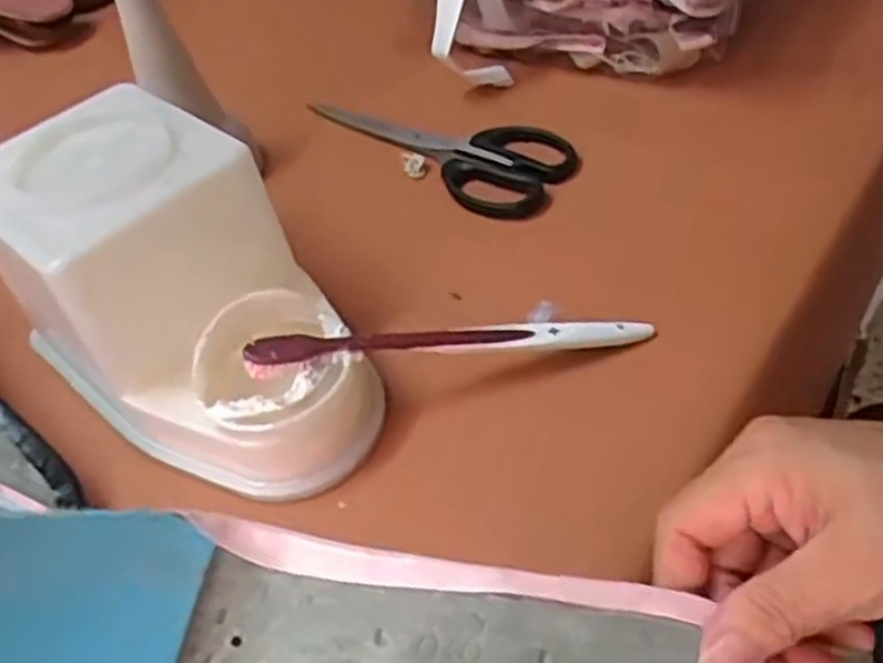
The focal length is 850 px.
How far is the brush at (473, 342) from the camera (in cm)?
39.3
